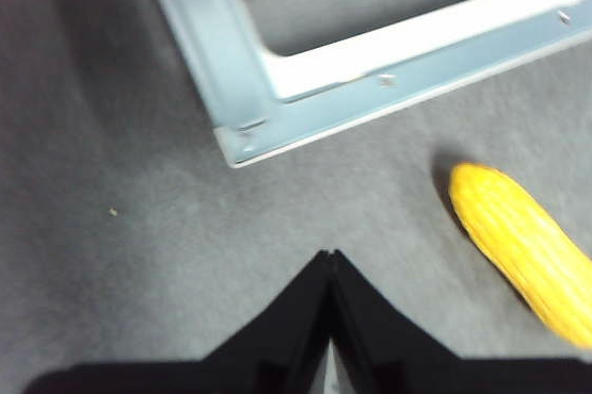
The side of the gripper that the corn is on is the right.
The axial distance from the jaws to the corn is 126mm.
